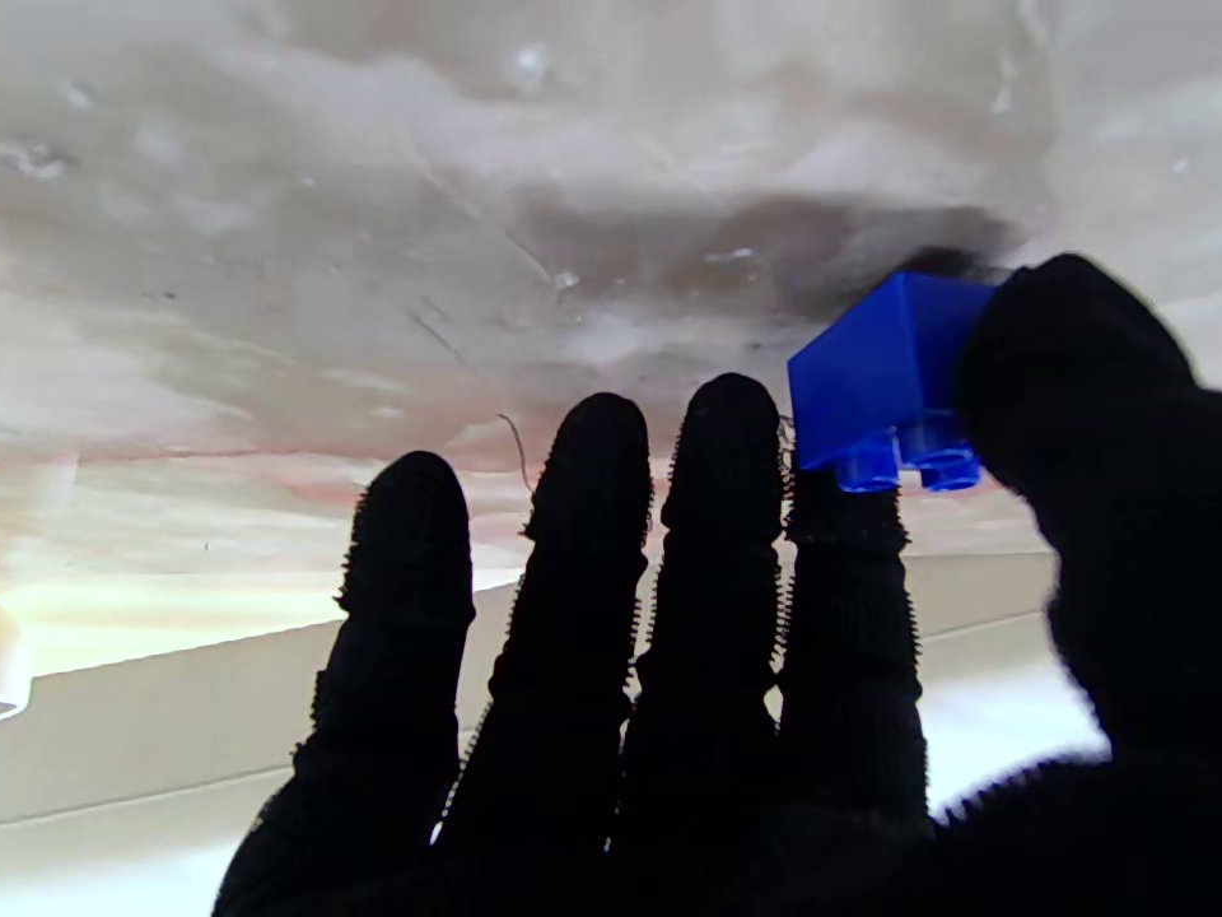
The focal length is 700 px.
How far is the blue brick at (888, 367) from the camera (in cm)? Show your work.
Physical span ≈ 3.5 cm
Edge pixels: (878, 490), (897, 272)
Span in pixels = sqrt((897 - 878)^2 + (490 - 272)^2) = 219 px
Distance from the camera = focal length * physical span / span in pixels = 700 * 3.5 / 219 = 11.2 cm
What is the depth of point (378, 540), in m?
0.121
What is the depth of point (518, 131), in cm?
7.9
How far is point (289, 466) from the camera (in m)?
0.186
